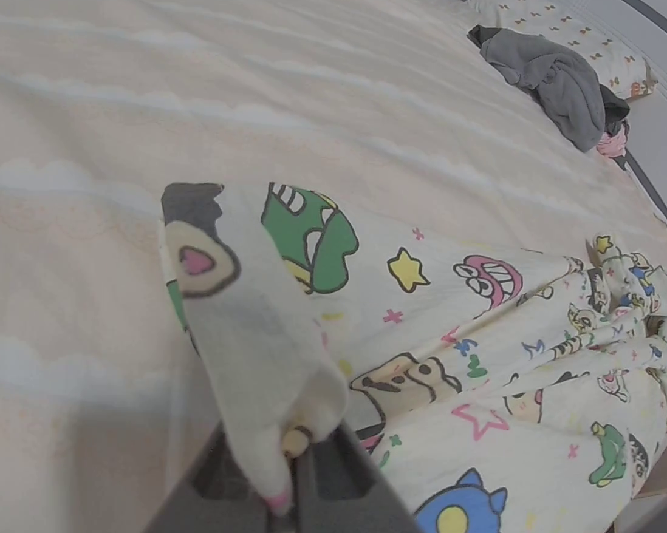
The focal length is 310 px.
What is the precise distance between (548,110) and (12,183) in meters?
0.765

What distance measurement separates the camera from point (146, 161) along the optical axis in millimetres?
127

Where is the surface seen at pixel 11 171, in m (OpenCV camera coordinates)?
(-0.142, -0.037, 0.091)

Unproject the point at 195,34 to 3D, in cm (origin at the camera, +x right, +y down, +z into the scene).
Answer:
(-10.4, -18.0, 18.8)

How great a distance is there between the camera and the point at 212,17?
0.211 meters

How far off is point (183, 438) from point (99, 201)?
0.322 ft

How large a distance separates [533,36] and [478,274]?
0.699 meters

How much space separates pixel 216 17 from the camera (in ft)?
0.697

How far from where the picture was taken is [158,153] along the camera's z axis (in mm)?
132

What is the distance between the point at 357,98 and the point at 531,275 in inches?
6.86

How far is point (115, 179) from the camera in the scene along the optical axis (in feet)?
0.376

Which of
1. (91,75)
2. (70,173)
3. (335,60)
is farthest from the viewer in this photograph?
(335,60)

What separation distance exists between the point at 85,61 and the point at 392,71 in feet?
0.898

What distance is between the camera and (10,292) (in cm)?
7.7

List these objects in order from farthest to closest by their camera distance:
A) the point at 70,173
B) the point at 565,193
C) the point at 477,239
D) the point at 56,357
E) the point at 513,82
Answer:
the point at 513,82 > the point at 565,193 > the point at 477,239 > the point at 70,173 > the point at 56,357

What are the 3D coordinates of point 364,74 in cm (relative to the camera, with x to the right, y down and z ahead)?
(3.3, -17.1, 25.3)

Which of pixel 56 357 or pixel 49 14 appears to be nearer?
pixel 56 357

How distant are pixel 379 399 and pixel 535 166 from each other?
13.73 inches

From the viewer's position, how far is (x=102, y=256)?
0.100 m

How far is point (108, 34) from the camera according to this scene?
0.151 meters

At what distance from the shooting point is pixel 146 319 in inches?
3.90

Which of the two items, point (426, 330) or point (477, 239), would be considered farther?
point (477, 239)
